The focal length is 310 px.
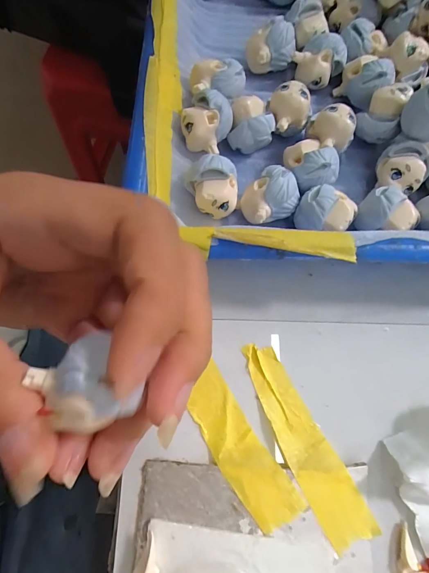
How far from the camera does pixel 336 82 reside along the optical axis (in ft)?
0.585

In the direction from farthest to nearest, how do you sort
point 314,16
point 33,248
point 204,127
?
point 314,16
point 204,127
point 33,248

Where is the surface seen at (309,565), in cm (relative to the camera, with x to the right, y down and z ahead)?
(3.5, 10.3, 11.5)

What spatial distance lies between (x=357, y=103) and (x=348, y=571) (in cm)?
21.6

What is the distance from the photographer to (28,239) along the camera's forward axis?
85 mm

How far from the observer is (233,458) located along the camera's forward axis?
127 millimetres

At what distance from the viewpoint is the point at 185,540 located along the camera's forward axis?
116 mm

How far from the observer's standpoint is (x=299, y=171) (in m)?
0.146

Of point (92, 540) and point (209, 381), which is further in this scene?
point (92, 540)

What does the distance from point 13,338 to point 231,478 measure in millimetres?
212

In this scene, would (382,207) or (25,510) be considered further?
(25,510)

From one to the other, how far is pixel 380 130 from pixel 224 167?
86 millimetres

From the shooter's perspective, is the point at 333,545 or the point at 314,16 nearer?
the point at 333,545

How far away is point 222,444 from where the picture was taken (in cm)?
12.9

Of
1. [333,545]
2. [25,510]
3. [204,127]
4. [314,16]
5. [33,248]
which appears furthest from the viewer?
[25,510]

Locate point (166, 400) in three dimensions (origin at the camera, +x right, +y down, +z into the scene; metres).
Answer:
(-0.012, 0.029, 0.078)

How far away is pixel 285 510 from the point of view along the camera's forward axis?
4.74 inches

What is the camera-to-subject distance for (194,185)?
0.144m

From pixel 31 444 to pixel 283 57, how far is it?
0.679ft

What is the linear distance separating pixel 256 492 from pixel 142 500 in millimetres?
45

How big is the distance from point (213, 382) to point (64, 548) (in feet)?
0.729

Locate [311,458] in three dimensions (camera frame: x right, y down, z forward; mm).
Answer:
(40, 70, 128)

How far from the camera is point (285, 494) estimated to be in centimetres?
12.2
